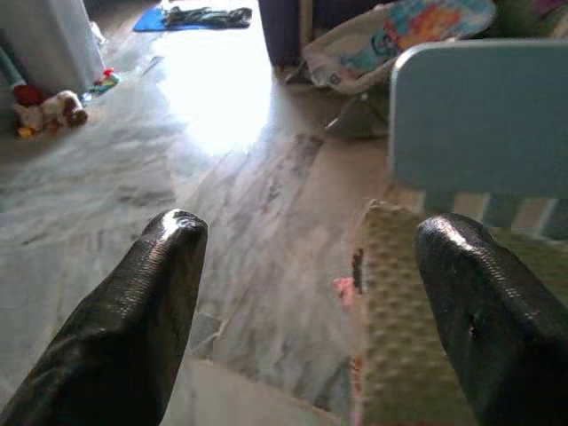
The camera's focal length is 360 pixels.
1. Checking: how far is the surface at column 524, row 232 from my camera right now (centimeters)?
Roughly 51.6 cm.
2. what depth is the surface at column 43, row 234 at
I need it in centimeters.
The depth is 103.2 cm.
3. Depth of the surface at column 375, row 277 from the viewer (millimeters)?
446 mm.
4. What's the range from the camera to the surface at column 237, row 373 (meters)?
Around 0.784 m.
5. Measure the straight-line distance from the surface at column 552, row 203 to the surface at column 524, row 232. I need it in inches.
That's roughly 2.1 in.
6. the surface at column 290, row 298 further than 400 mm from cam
Yep.
